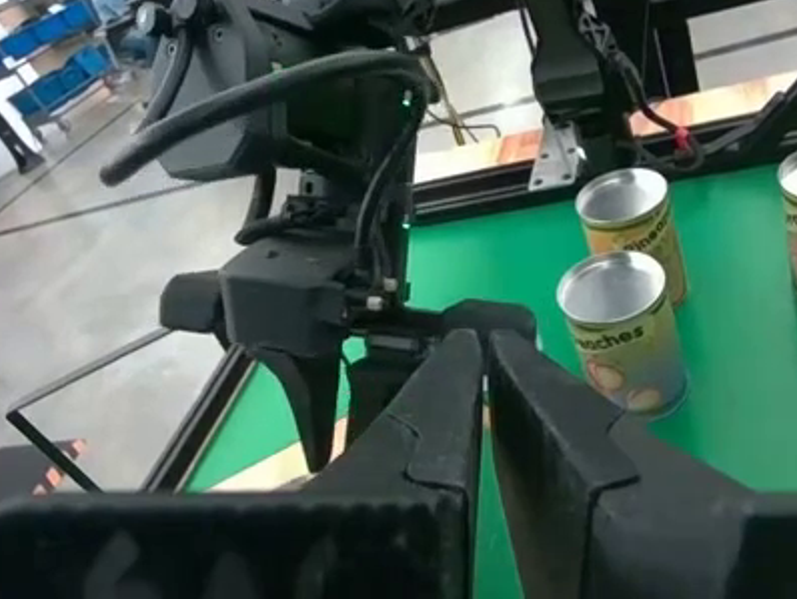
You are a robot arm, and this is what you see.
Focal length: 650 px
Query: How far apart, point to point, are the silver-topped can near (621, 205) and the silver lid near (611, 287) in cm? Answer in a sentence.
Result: A straight line from the silver-topped can near (621, 205) to the silver lid near (611, 287) would be 8.7 centimetres long.
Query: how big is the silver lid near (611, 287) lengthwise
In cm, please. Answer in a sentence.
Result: From one end to the other, the silver lid near (611, 287) is roughly 6.9 centimetres.
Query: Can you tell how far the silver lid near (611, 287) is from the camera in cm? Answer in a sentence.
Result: In this image, the depth of the silver lid near (611, 287) is roughly 41.5 centimetres.
